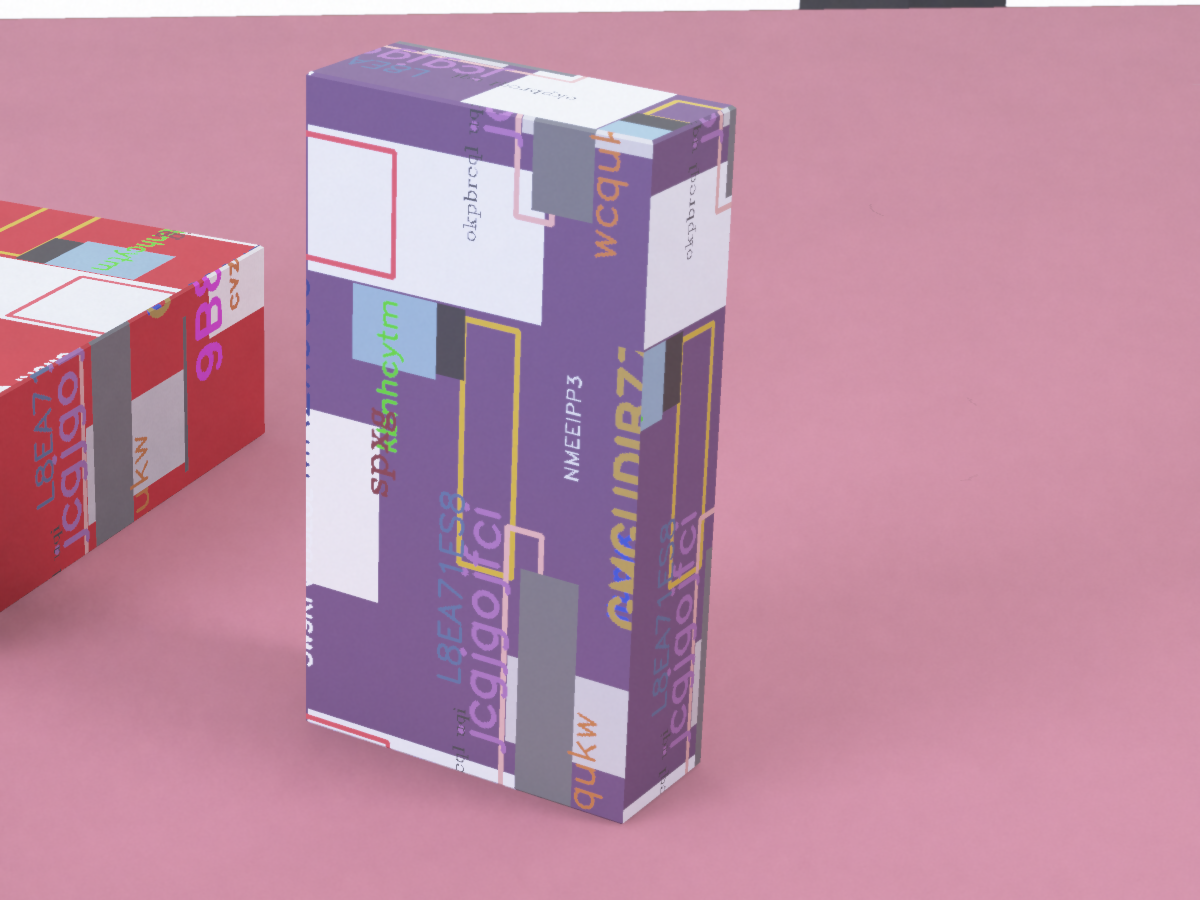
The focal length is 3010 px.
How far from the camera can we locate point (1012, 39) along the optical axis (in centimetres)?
144.6

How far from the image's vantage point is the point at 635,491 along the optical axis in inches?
26.97

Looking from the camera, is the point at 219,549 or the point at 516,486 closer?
the point at 516,486

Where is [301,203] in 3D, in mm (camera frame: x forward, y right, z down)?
(1163, -115, -95)

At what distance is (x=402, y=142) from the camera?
0.689 m

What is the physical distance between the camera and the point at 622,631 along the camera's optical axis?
2.294 ft

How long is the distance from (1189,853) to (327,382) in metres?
0.234

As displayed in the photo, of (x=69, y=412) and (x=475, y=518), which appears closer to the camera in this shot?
(x=475, y=518)

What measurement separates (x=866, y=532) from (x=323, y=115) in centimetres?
25.7

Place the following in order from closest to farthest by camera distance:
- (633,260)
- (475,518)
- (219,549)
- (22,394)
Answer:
1. (633,260)
2. (475,518)
3. (22,394)
4. (219,549)

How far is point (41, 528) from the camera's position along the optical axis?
2.705 ft

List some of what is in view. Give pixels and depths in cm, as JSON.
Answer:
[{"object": "box", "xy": [513, 418], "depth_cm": 69.7}]

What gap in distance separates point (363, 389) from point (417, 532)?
37 mm

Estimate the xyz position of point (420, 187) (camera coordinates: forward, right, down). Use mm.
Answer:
(690, -41, -60)

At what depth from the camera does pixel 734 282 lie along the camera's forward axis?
1.094m

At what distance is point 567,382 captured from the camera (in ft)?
2.249

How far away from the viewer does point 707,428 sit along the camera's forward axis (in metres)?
0.708

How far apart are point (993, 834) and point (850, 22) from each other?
0.804 metres
